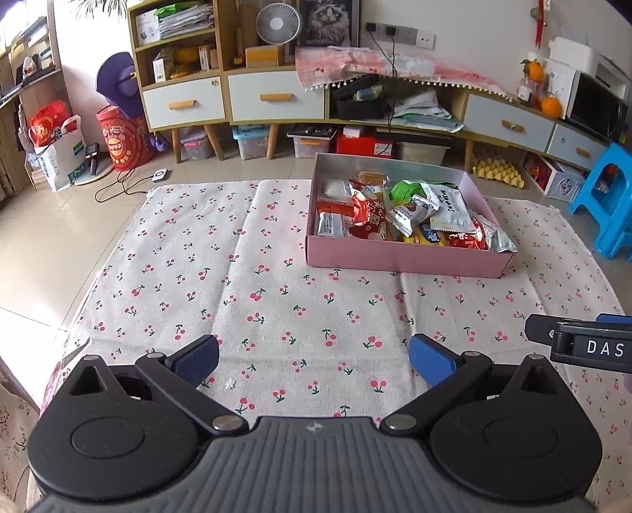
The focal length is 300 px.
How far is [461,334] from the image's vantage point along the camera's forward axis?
270 mm

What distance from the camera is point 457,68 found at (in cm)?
84.3

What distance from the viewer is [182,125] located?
3.349ft

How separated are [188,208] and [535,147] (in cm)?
135.6

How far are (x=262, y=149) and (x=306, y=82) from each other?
0.365 meters

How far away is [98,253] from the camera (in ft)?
2.745

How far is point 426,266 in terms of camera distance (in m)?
0.314

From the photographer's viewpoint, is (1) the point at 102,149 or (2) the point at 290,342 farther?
(1) the point at 102,149

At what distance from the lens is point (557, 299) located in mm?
293

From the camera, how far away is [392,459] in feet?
0.158

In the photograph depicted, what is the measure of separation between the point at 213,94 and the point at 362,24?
26.54 inches

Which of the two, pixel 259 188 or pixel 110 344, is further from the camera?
pixel 259 188

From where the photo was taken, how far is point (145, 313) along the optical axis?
282 mm

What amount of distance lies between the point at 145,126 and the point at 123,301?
1235 mm

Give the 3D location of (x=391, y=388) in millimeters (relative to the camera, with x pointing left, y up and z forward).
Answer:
(-67, -103, 231)

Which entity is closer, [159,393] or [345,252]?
[159,393]

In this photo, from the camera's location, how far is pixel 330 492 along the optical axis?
4.0 cm

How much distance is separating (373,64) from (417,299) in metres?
0.932

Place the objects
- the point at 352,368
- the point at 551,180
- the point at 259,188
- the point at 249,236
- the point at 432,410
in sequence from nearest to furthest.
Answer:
1. the point at 432,410
2. the point at 352,368
3. the point at 249,236
4. the point at 259,188
5. the point at 551,180

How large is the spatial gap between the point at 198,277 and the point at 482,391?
11.97 inches

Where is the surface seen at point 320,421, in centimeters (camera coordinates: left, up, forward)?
(-0.2, -3.5, 6.2)

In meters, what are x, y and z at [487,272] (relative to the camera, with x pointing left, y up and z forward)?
(-0.211, -0.005, 0.313)

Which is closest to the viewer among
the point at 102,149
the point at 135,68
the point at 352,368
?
the point at 352,368
